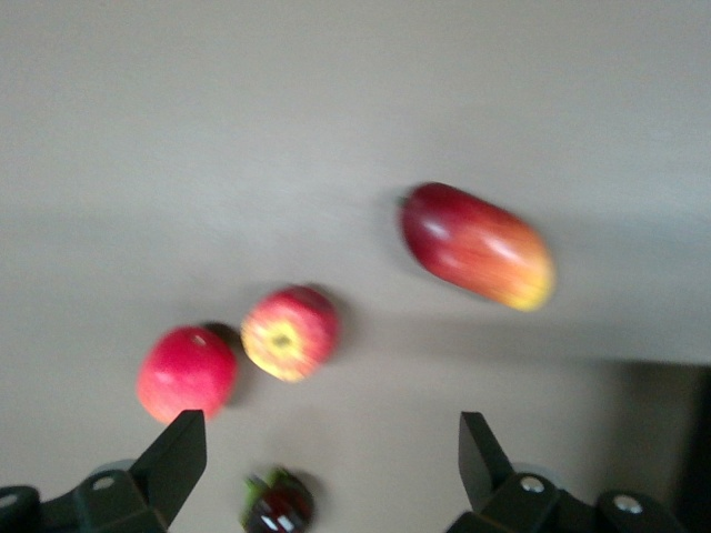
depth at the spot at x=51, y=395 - 42.5 centimeters
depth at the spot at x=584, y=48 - 31.4 centimeters
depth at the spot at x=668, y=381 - 33.4 centimeters
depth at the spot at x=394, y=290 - 35.8 centimeters
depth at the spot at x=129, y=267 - 39.3 centimeters
